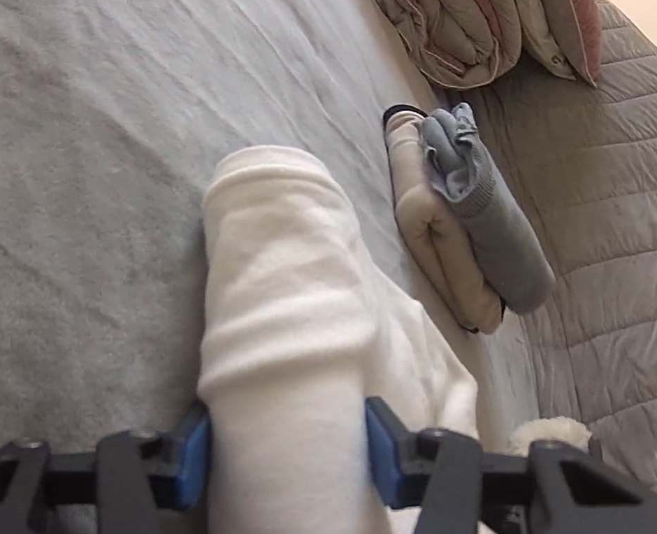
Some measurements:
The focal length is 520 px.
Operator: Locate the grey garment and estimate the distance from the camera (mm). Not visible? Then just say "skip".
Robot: 489,212, 403 mm
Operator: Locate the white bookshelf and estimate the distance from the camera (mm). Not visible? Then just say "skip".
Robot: skip
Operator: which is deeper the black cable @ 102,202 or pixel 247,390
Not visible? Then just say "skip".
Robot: skip
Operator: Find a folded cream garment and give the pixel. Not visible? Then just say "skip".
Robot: 286,282
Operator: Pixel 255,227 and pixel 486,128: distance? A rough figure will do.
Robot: 1074 mm
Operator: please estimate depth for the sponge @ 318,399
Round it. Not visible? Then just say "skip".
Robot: skip
